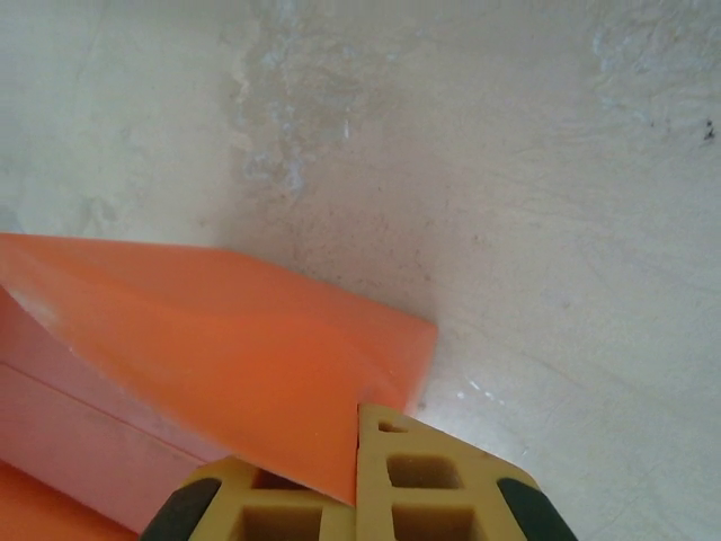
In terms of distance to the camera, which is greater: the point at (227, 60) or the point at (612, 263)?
The point at (227, 60).

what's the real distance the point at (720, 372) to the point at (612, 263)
0.077 meters.

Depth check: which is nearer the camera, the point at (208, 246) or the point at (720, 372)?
The point at (720, 372).

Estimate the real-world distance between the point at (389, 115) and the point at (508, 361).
0.155 meters.

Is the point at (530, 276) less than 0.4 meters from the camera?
Yes.

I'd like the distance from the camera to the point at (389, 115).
0.250 meters.

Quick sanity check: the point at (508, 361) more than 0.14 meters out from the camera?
Yes.

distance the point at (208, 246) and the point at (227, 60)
0.116 meters.

